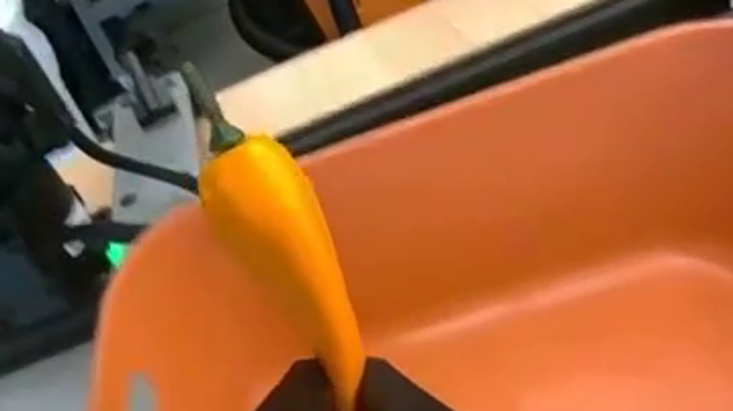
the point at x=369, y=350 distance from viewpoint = 24.0 cm.
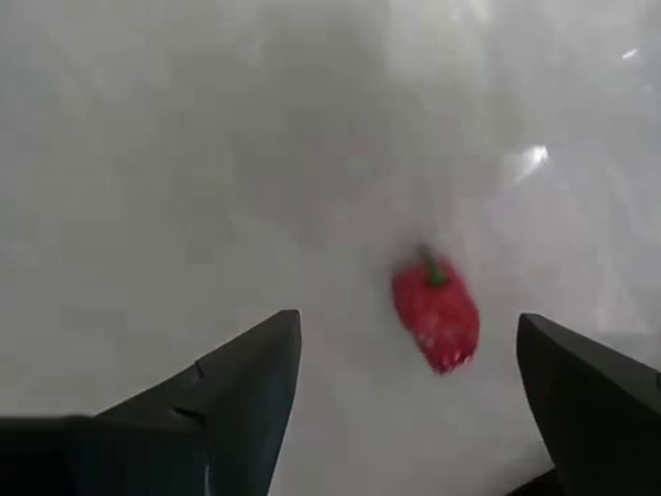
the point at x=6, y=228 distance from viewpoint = 14.3 cm.
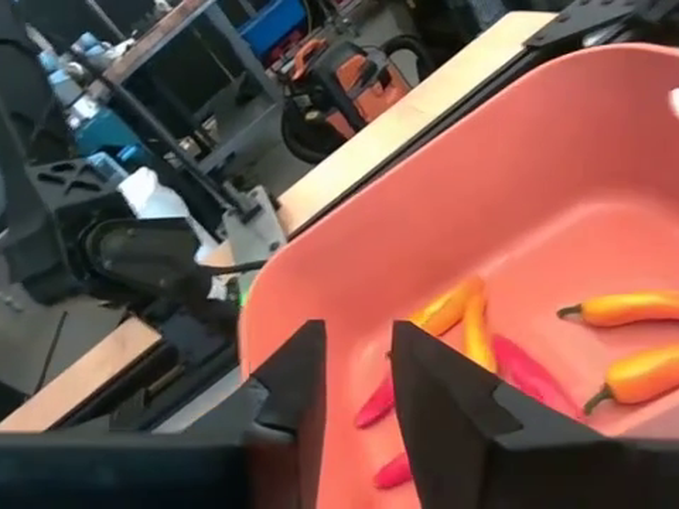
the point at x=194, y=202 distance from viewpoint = 217.9 cm.
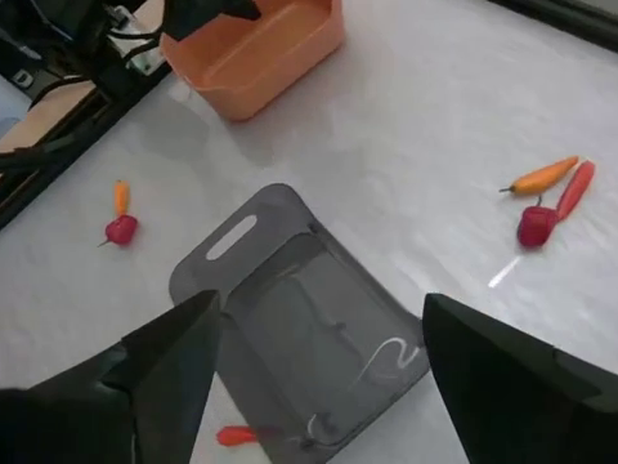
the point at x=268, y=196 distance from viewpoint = 35.8 cm.
